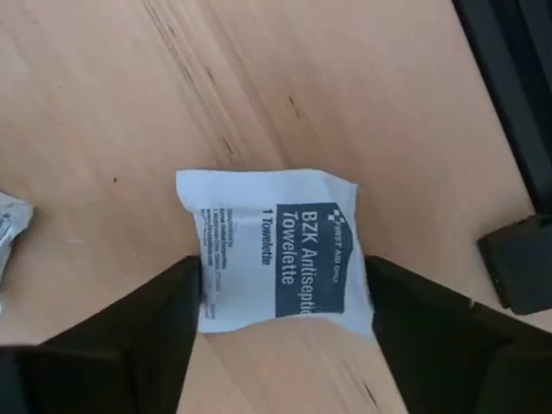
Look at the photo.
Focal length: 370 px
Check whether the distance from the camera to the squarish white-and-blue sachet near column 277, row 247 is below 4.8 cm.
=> No.
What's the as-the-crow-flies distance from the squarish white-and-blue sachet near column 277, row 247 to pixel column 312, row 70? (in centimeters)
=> Somewhere around 4.9 cm.
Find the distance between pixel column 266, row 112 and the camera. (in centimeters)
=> 10.4 cm or so.
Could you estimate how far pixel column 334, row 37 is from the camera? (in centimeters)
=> Close to 10.1 cm.
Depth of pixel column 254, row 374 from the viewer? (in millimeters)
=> 120 mm or so.
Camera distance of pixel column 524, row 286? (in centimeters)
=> Approximately 11.2 cm.
